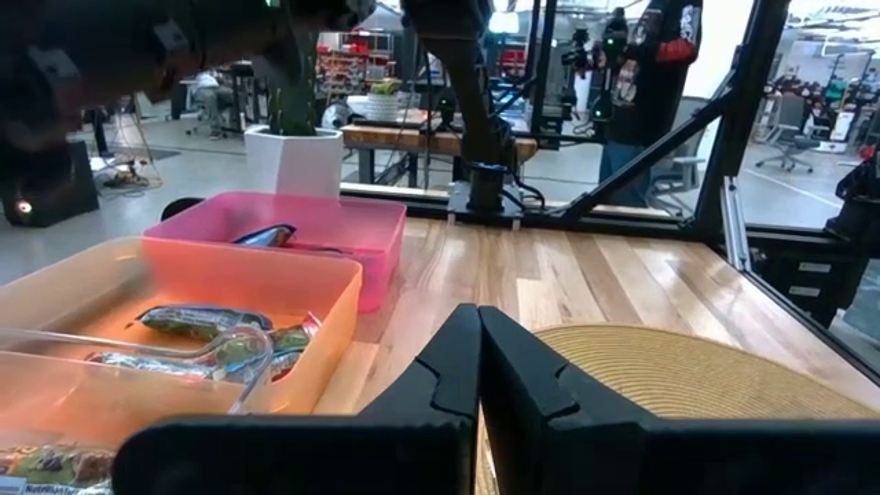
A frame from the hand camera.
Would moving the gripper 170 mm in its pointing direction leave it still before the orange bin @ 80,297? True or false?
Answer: true
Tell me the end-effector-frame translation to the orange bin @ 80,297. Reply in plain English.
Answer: In the tool frame, the offset from the fingertips to the orange bin @ 80,297 is 340 mm to the left, 120 mm down and 263 mm forward.
